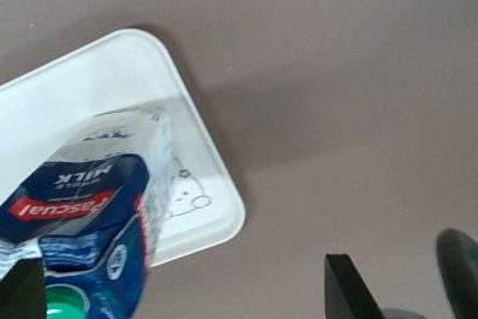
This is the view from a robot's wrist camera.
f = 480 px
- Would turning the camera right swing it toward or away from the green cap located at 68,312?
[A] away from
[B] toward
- [A]
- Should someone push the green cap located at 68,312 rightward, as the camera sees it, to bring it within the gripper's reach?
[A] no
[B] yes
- [B]
